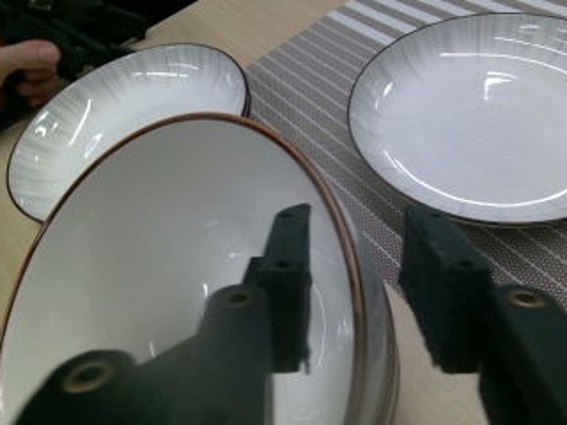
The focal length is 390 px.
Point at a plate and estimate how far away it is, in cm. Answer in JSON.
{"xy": [512, 115], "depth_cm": 26.1}
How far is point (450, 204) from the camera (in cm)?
22.1
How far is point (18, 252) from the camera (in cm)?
28.2
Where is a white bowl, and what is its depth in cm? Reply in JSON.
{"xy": [170, 80], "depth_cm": 33.0}
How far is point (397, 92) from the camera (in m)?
0.279
